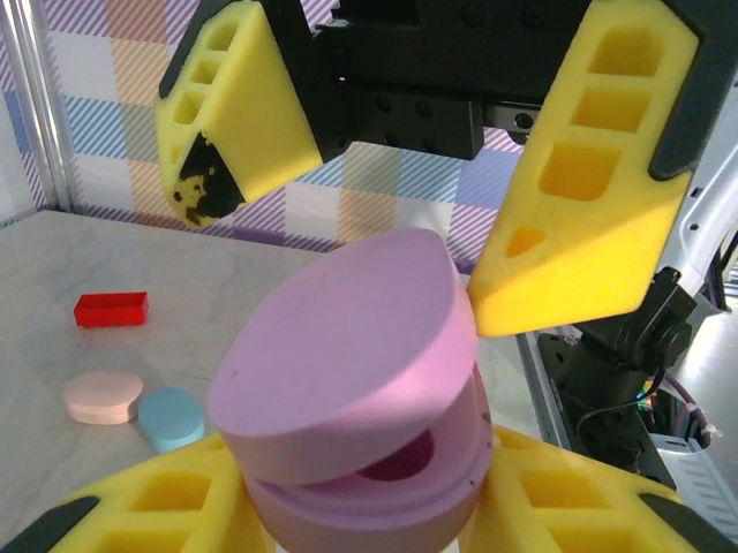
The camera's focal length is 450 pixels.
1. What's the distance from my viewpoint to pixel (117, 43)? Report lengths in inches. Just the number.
25.4
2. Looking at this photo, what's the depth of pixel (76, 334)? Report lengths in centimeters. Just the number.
44.9
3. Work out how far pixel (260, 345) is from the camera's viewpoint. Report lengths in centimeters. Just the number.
7.6
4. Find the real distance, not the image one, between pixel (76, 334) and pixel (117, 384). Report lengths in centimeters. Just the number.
12.7
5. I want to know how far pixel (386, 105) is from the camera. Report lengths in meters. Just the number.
0.159
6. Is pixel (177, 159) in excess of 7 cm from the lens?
yes
